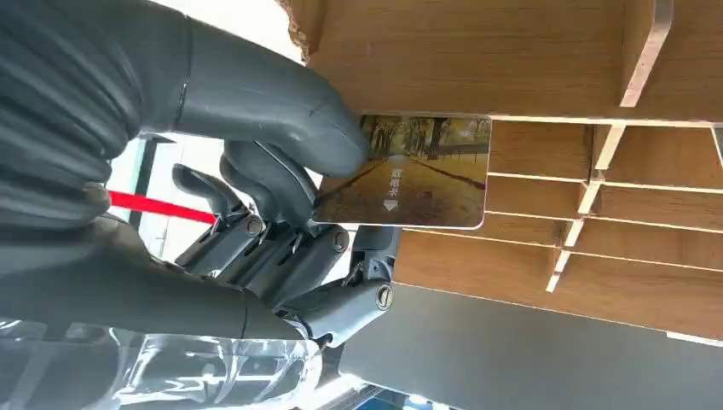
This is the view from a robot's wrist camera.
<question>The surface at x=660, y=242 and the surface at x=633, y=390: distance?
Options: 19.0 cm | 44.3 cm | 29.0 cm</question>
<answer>19.0 cm</answer>
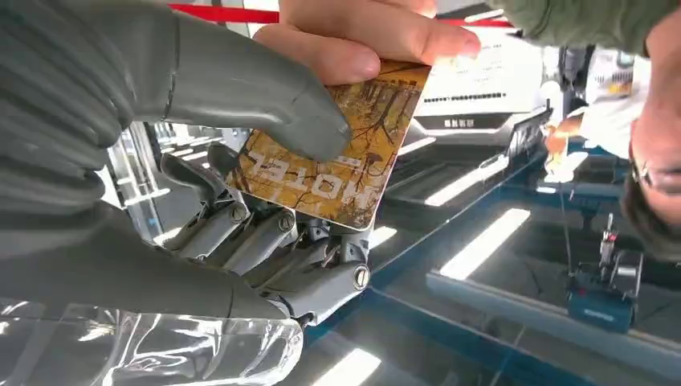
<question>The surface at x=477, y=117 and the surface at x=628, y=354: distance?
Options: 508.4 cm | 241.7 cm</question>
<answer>508.4 cm</answer>
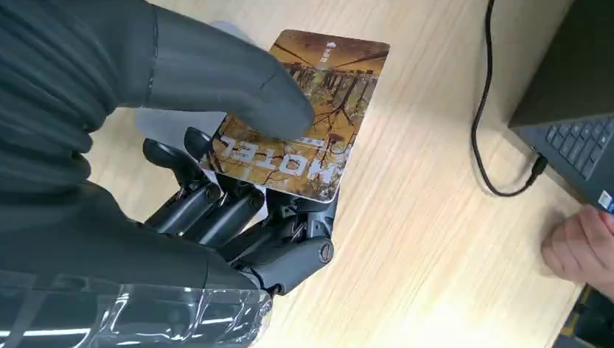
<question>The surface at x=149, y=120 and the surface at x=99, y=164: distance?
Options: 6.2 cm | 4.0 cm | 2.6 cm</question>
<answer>4.0 cm</answer>
